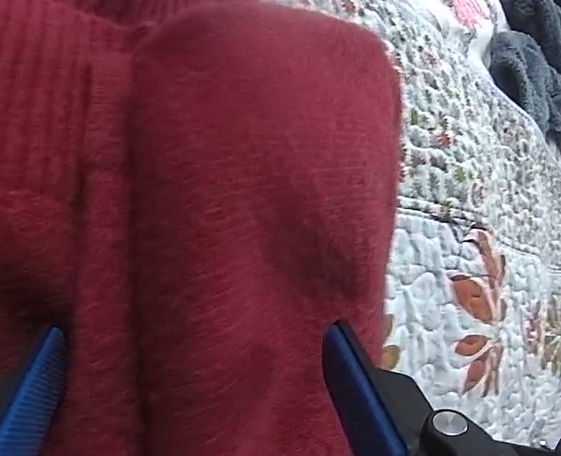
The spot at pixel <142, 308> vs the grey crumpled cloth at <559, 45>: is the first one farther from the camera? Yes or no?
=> no
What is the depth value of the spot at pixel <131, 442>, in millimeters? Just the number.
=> 106
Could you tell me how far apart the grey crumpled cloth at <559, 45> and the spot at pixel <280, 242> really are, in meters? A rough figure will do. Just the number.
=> 0.82
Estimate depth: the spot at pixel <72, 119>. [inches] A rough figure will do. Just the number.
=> 5
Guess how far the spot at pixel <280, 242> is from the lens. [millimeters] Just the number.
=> 123
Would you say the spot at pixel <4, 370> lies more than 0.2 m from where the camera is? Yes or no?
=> no
